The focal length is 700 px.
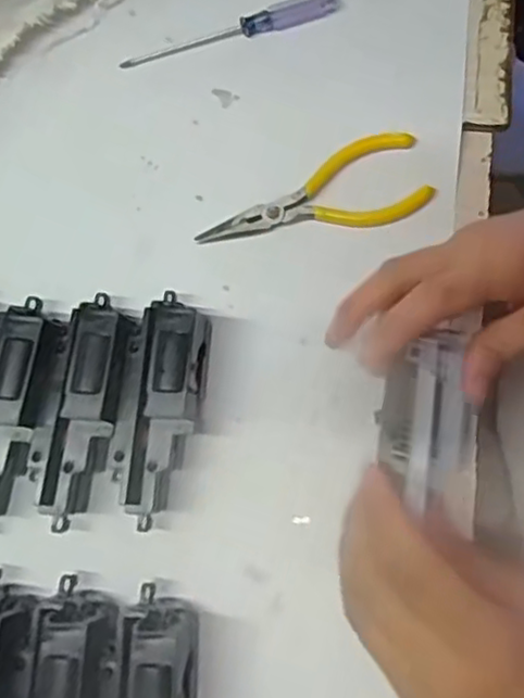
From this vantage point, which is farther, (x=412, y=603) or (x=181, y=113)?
(x=181, y=113)

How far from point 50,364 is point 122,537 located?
8.9cm

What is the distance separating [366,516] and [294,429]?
3.24 inches

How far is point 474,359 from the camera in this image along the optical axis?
0.32m

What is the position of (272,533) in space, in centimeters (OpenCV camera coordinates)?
(0.7, 8.2, 35.7)

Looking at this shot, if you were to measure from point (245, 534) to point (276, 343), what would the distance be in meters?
0.09

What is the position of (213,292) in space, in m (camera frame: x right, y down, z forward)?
(-0.025, -0.032, 0.377)

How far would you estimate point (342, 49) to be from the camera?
0.38m

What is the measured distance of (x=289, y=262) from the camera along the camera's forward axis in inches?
14.69

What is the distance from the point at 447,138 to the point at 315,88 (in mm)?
80

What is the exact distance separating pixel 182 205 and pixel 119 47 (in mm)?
104

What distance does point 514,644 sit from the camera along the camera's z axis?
0.28 meters

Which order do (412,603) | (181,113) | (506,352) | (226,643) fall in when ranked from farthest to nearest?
(181,113) → (226,643) → (506,352) → (412,603)

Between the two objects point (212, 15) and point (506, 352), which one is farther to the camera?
point (212, 15)

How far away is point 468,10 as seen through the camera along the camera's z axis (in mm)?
374

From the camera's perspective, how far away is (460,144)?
1.205 ft

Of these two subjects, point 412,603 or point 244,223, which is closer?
point 412,603

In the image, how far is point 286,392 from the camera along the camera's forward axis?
0.37 m

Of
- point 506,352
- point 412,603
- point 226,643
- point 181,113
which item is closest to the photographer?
point 412,603

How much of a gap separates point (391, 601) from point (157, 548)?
0.413 ft

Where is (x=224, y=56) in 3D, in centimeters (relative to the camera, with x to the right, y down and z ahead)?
(-2.2, -16.9, 38.3)

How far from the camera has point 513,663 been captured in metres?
0.28

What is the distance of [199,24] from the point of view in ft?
1.27
